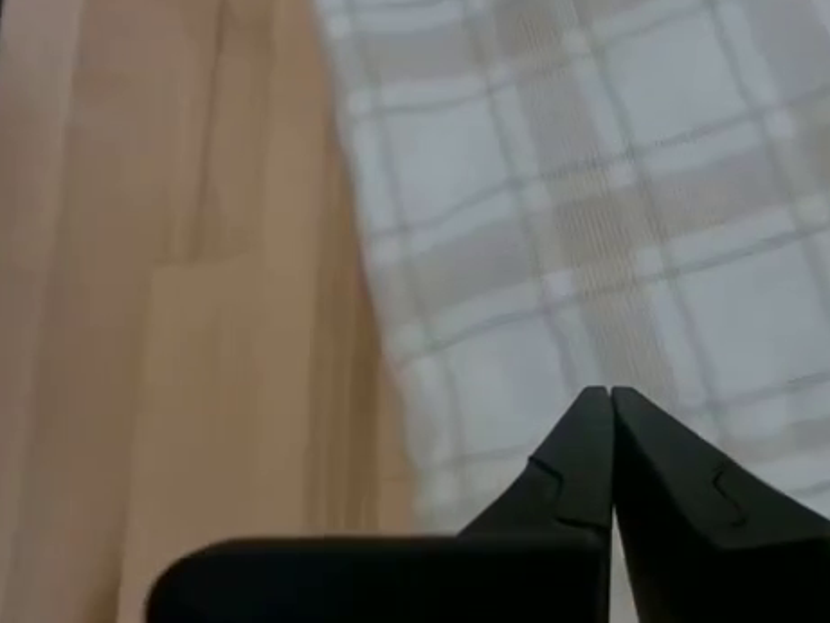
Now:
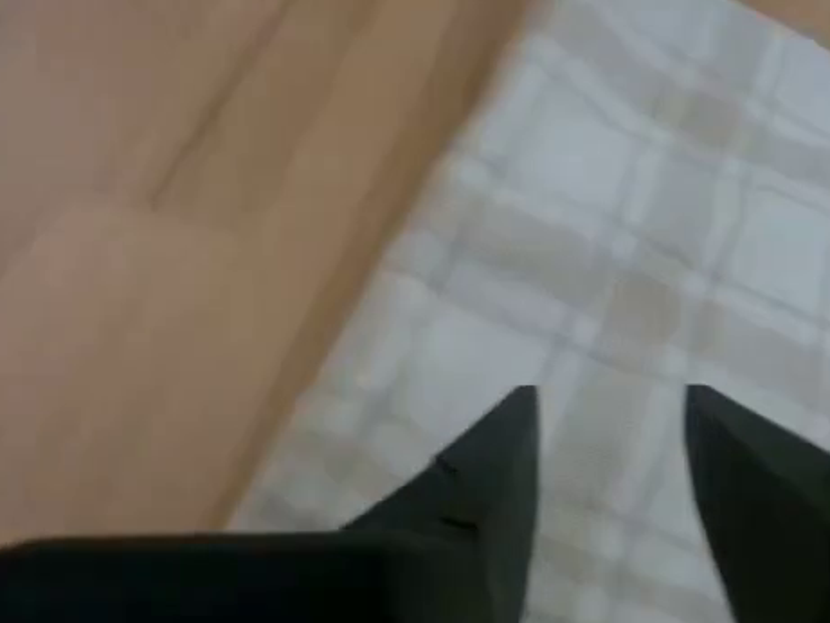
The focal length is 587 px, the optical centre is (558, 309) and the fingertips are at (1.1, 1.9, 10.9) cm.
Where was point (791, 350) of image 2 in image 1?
[743, 160]
